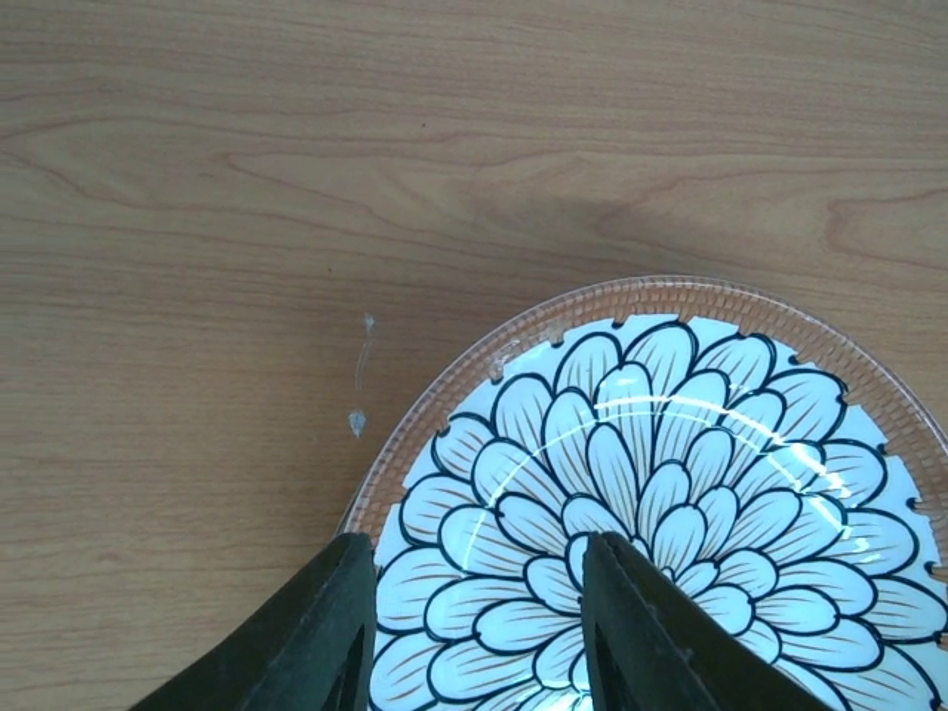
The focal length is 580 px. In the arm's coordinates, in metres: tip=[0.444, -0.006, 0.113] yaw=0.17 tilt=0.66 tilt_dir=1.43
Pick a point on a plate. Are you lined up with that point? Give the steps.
Plate: pixel (686, 415)
Going straight down, the gripper lands at: (421, 529)
Offset right in the image ≈ 0.090 m
Offset up in the image ≈ 0.034 m
Image right, in the arm's axes = (cos(yaw), sin(yaw)) = (cos(0.17), sin(0.17)) = (0.986, 0.169)
Image up, in the arm's axes = (-sin(yaw), cos(yaw)) = (-0.169, 0.986)
Move = offset right × image right + offset up × image up = 0.090 × (0.986, 0.169) + 0.034 × (-0.169, 0.986) = (0.083, 0.049) m
Target = tip + move = (0.444, -0.006) + (0.083, 0.049) = (0.527, 0.043) m
Distance to move = √(0.083² + 0.049²) = 0.096 m
Lined up (within 0.02 m)? 0.096 ≥ 0.02, so no
